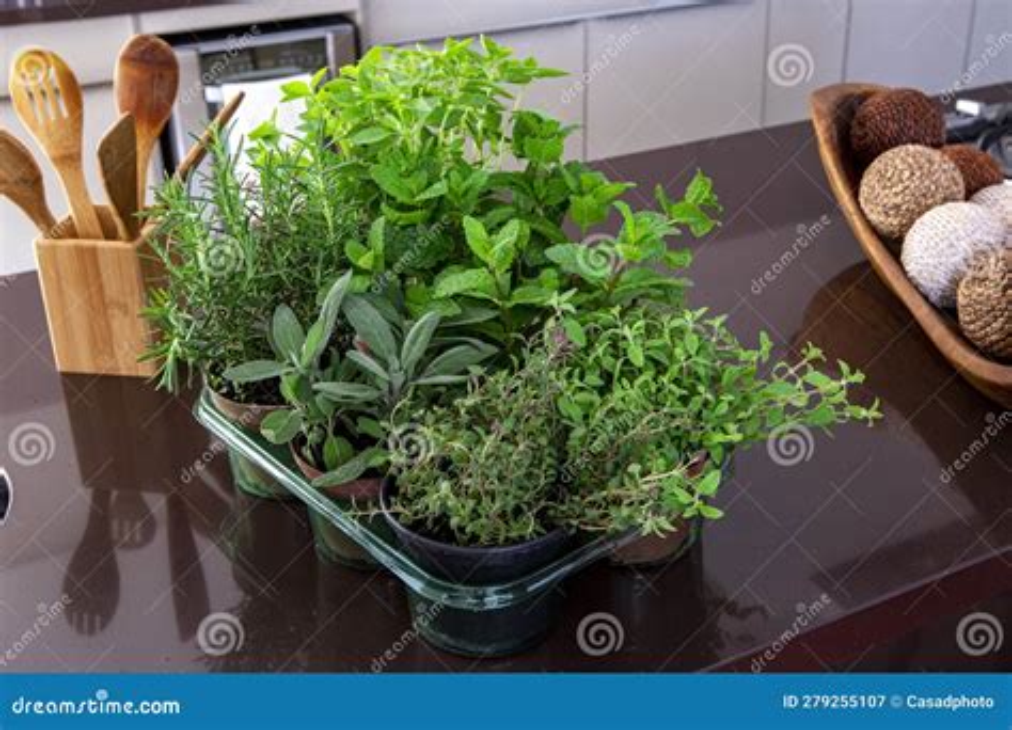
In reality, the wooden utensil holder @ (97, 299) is 0.4ft wide.
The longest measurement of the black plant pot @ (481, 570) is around 0.5ft.
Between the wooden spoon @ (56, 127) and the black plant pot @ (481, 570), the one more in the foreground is the black plant pot.
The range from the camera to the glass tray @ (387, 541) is 4.6ft.
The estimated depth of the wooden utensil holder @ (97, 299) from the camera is 5.7ft.
